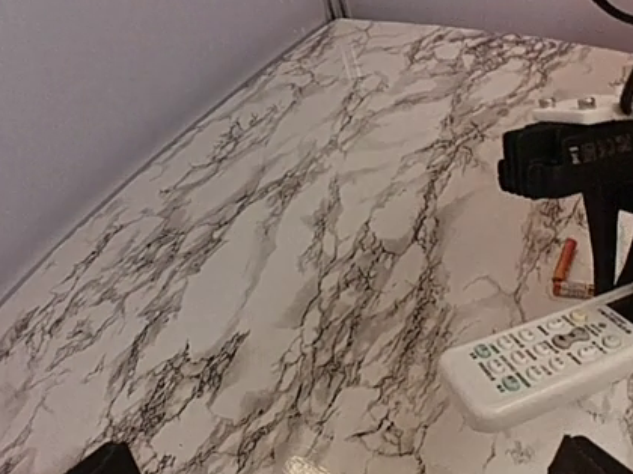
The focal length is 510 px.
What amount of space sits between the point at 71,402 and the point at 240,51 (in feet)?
1.89

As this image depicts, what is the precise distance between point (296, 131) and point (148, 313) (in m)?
0.28

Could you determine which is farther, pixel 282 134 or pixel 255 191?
pixel 282 134

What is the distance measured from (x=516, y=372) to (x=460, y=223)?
0.26m

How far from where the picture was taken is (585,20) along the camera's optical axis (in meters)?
0.60

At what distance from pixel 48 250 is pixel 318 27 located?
57.6 centimetres

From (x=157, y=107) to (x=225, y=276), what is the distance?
1.109 ft

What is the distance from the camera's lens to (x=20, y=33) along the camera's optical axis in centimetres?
50.6

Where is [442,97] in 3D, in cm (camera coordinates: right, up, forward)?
(15.1, 16.8, 58.3)

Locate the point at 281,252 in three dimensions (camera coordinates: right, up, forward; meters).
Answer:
(-0.033, -0.014, 0.476)

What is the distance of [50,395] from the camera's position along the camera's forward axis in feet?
1.40

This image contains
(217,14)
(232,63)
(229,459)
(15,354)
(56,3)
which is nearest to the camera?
(229,459)

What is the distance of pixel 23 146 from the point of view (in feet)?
1.82

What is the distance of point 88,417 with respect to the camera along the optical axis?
40.0 cm

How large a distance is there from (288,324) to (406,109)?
309mm

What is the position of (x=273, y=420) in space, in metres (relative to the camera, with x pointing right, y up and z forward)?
(-0.032, -0.135, 0.357)

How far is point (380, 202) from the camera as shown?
48.5 cm

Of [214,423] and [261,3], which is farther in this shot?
[261,3]

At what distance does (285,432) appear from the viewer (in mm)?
348

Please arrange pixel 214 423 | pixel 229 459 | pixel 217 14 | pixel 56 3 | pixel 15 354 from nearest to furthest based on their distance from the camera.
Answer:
1. pixel 229 459
2. pixel 214 423
3. pixel 15 354
4. pixel 56 3
5. pixel 217 14

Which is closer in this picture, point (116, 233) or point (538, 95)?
point (538, 95)

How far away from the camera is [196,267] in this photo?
493mm

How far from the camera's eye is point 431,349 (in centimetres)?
36.2
